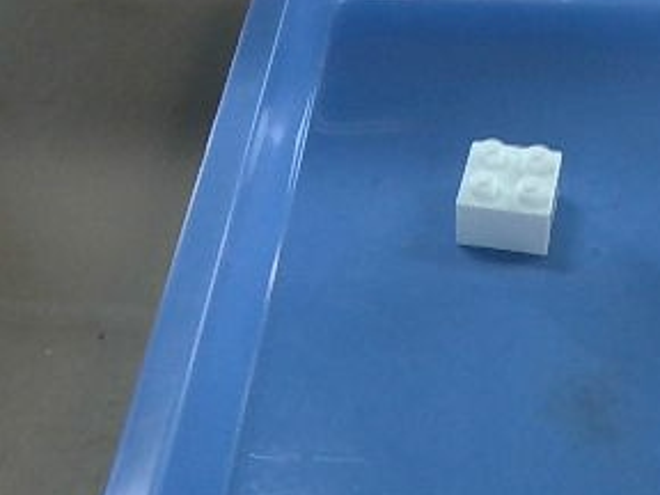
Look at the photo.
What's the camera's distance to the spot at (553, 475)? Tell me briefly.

Somewhere near 30.1 cm.

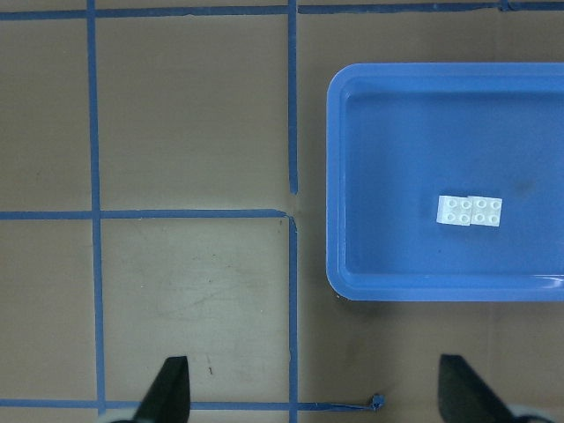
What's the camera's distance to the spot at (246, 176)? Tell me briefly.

Somewhere near 49.1 cm.

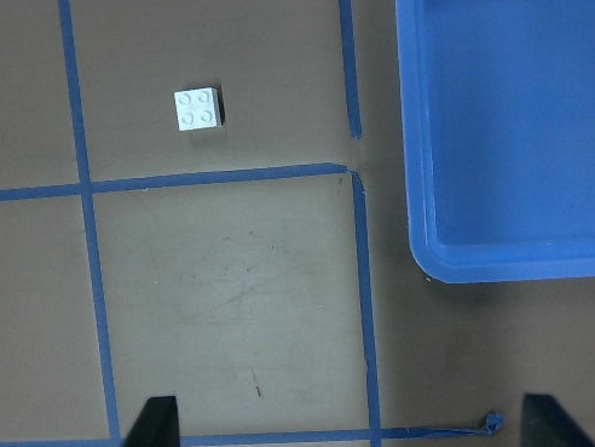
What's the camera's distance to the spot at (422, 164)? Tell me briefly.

Somewhere near 44.2 cm.

